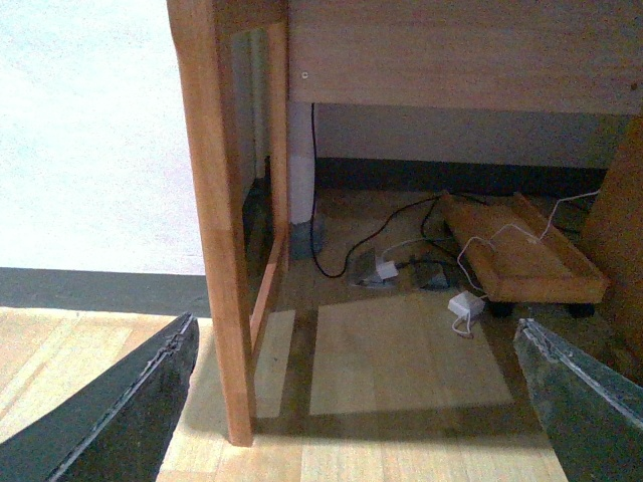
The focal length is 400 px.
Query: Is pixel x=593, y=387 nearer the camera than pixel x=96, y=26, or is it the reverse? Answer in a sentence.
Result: Pixel x=593, y=387 is nearer.
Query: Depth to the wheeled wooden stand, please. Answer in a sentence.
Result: The camera is 94.7 cm from the wheeled wooden stand.
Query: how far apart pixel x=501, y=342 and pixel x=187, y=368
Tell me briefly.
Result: Approximately 87.8 cm.
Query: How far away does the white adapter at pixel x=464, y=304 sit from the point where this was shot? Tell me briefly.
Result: About 92.4 cm from the camera.
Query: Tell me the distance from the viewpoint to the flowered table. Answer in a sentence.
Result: I can't tell, because I don't see any flowered table.
